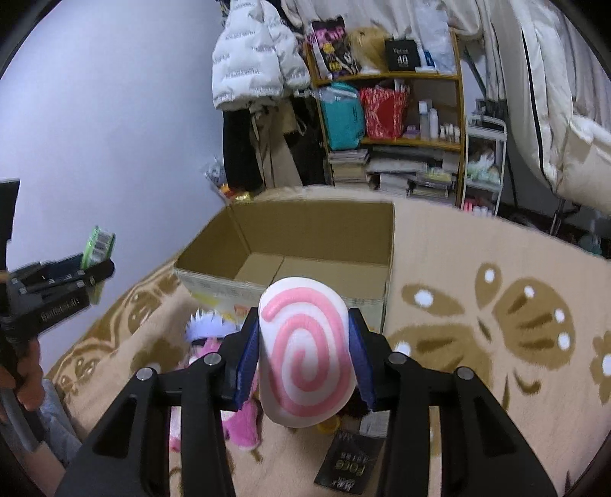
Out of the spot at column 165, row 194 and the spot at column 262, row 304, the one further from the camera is the spot at column 165, row 194.
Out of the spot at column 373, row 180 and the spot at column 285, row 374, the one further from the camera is the spot at column 373, row 180.
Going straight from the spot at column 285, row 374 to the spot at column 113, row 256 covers 1265 mm.
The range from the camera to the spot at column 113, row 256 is 914 mm.
